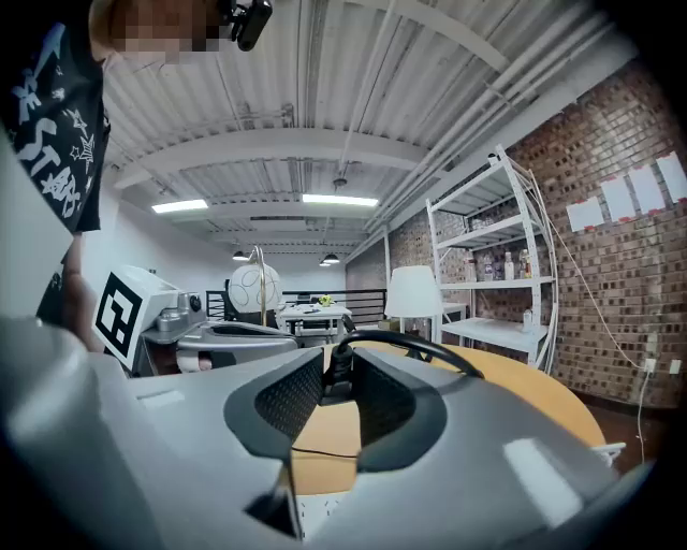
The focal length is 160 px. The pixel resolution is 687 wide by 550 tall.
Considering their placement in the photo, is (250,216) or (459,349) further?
(250,216)

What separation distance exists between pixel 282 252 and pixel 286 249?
0.618 feet

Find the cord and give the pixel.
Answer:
[428, 349]

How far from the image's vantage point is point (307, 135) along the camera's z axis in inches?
54.76

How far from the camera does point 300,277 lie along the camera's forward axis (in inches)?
193.84

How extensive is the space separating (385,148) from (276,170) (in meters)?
1.570

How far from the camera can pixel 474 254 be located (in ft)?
4.928

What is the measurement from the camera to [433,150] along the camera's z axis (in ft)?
4.513

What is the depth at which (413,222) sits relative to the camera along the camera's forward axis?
261.0 cm

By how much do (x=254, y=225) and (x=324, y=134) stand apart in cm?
266.2

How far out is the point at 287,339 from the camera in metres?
0.131

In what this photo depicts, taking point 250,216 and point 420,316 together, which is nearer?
point 420,316

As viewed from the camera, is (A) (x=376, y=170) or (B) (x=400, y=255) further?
(B) (x=400, y=255)

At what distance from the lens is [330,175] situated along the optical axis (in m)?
2.303

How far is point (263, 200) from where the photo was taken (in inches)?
111.33

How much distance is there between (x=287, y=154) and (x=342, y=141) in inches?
24.33

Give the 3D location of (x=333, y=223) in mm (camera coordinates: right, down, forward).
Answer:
(-277, -1124, 3817)

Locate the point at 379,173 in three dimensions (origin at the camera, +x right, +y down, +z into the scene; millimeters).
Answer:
(544, -1514, 2270)
